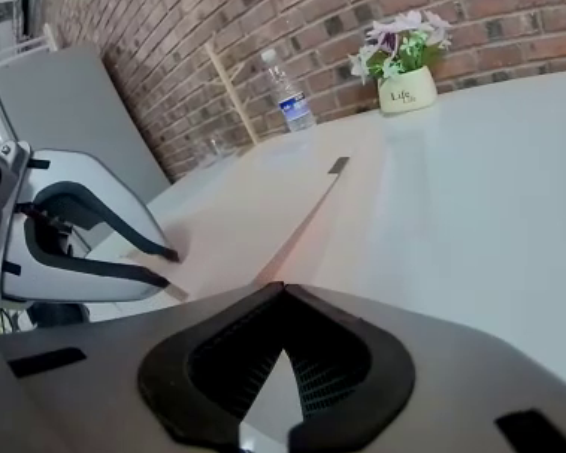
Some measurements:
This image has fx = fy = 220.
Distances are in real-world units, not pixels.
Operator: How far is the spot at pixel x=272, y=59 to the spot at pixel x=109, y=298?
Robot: ~0.495 m
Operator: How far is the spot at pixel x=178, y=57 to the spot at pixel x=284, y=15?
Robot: ~0.445 m
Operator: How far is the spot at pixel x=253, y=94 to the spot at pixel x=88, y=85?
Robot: ~0.790 m
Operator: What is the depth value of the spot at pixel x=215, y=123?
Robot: ~0.764 m
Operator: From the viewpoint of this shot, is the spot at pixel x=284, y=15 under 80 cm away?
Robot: Yes
